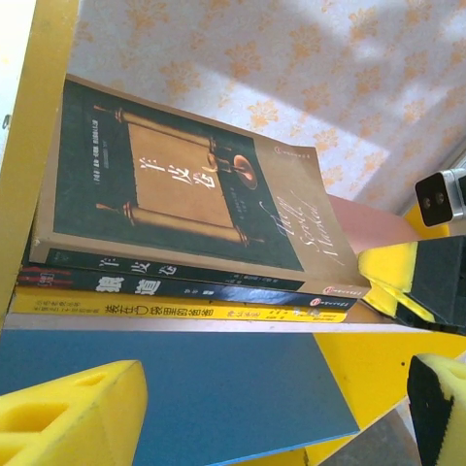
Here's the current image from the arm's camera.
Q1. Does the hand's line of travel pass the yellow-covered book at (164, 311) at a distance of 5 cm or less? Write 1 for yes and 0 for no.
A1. 0

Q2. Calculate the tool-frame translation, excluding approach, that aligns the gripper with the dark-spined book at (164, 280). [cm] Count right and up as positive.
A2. -5.8, -3.2

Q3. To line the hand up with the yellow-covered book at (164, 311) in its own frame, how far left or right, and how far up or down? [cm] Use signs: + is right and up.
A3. -6.1, -5.2

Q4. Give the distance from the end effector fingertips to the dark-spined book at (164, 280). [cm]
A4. 11.4

